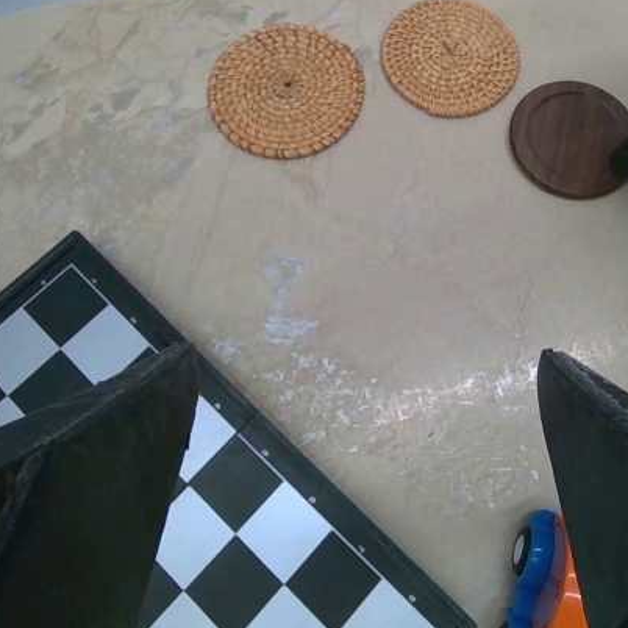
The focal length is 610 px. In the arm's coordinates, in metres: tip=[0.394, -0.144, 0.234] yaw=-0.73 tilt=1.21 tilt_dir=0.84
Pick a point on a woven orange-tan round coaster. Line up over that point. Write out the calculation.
Woven orange-tan round coaster: pixel (288, 86)
Where the gripper would land: (377, 441)
Gap right in the picture ≈ -0.063 m
Gap up in the picture ≈ 0.234 m
Picture right, in the arm's axes = (cos(yaw), sin(yaw)) = (cos(-0.73), sin(-0.73)) = (0.745, -0.667)
Picture up, in the arm's axes = (-sin(yaw), cos(yaw)) = (0.667, 0.745)
Move = gap right · picture right + gap up · picture up = -0.063 · (0.745, -0.667) + 0.234 · (0.667, 0.745) = (0.109, 0.216) m
New position = tip + move = (0.394, -0.144) + (0.109, 0.216) = (0.503, 0.072) m
Length of the move = √(0.109² + 0.216²) = 0.242 m
Lined up before the move (within 0.02 m)? 0.242 ≥ 0.02, so no
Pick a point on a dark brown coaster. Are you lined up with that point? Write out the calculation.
Dark brown coaster: pixel (566, 132)
Where the gripper would land: (377, 441)
Gap right in the picture ≈ 0.127 m
Gap up in the picture ≈ 0.201 m
Picture right, in the arm's axes = (cos(yaw), sin(yaw)) = (cos(-0.73), sin(-0.73)) = (0.745, -0.667)
Picture up, in the arm's axes = (-sin(yaw), cos(yaw)) = (0.667, 0.745)
Move = gap right · picture right + gap up · picture up = 0.127 · (0.745, -0.667) + 0.201 · (0.667, 0.745) = (0.229, 0.065) m
New position = tip + move = (0.394, -0.144) + (0.229, 0.065) = (0.623, -0.079) m
Length of the move = √(0.229² + 0.065²) = 0.238 m
Lined up (within 0.02 m)? 0.238 ≥ 0.02, so no
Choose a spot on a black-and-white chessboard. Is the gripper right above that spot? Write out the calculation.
Black-and-white chessboard: pixel (267, 550)
Where the gripper would land: (377, 441)
Gap right in the picture ≈ -0.056 m
Gap up in the picture ≈ -0.056 m
Picture right, in the arm's axes = (cos(yaw), sin(yaw)) = (cos(-0.73), sin(-0.73)) = (0.745, -0.667)
Picture up, in the arm's axes = (-sin(yaw), cos(yaw)) = (0.667, 0.745)
Move = gap right · picture right + gap up · picture up = -0.056 · (0.745, -0.667) + (-0.056) · (0.667, 0.745) = (-0.079, -0.004) m
New position = tip + move = (0.394, -0.144) + (-0.079, -0.004) = (0.315, -0.148) m
Length of the move = √((-0.079)² + (-0.004)²) = 0.079 m
Lined up (within 0.02 m)? 0.079 ≥ 0.02, so no
